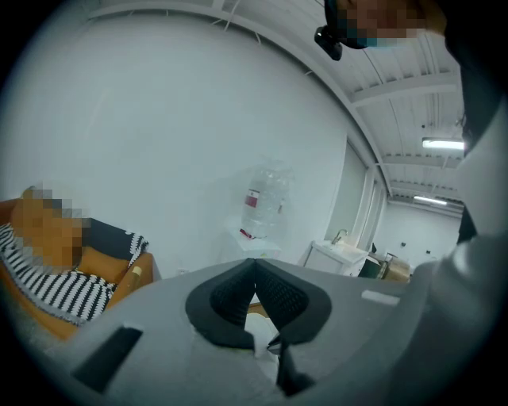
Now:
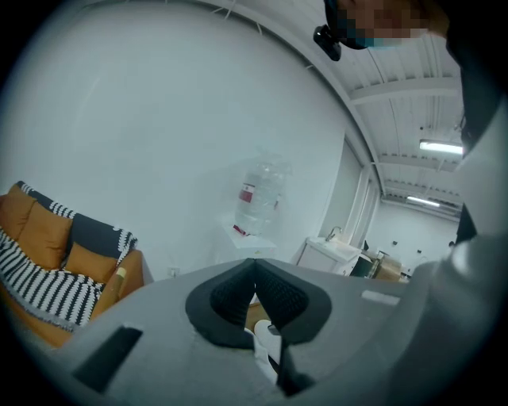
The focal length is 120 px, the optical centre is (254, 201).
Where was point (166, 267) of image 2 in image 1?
[175, 269]
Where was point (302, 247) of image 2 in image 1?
[308, 250]
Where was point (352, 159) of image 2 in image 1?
[356, 161]
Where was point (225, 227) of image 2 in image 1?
[232, 231]
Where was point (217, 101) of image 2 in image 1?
[222, 112]
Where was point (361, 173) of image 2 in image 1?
[366, 174]
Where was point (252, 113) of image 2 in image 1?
[255, 122]
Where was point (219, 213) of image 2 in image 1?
[226, 218]
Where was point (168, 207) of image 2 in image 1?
[178, 212]
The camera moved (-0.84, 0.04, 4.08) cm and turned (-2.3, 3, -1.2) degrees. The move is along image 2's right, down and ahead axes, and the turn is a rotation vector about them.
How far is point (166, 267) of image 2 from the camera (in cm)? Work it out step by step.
In image 1: (175, 269)
Lens distortion: too large to triangulate
Depth ≈ 70.3 cm
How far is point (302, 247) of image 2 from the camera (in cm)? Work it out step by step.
In image 1: (308, 250)
Lens distortion: too large to triangulate
Depth ≈ 135.6 cm
